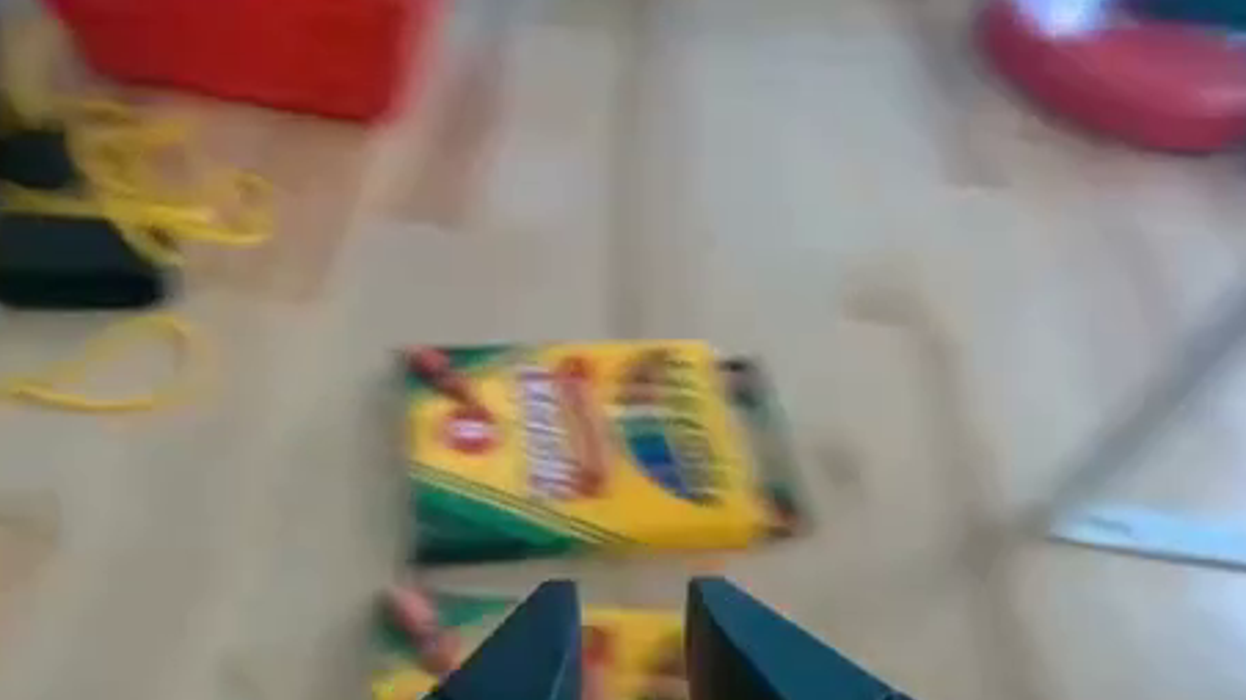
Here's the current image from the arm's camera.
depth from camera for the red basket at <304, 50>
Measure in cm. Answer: roughly 31.7 cm
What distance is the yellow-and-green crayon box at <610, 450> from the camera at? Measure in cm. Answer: roughly 25.9 cm
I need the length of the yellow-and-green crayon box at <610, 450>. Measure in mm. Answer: roughly 113 mm
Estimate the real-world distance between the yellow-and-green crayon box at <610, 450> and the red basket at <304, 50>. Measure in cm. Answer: roughly 18.8 cm
